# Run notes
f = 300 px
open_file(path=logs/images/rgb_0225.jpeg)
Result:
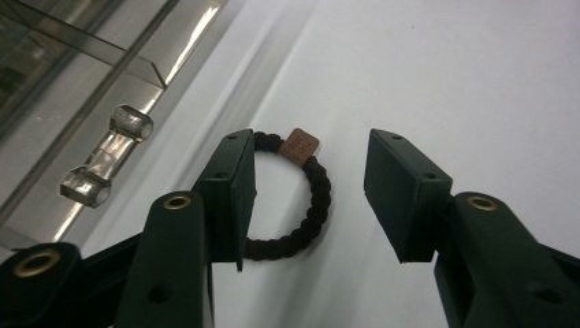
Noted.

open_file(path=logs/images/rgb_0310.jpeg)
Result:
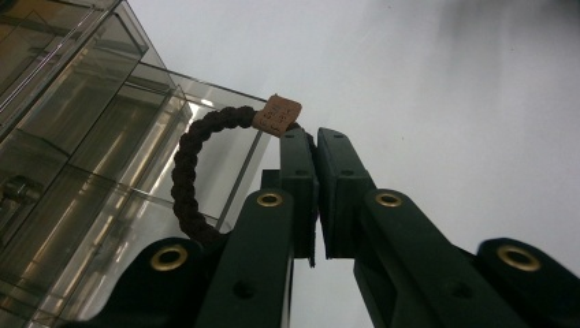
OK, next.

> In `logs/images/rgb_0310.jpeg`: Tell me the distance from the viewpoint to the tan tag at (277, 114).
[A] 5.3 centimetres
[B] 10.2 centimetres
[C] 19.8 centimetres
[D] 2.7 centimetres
[B]
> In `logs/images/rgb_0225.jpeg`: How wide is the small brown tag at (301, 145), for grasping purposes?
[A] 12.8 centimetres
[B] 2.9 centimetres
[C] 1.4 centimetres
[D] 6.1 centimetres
[C]
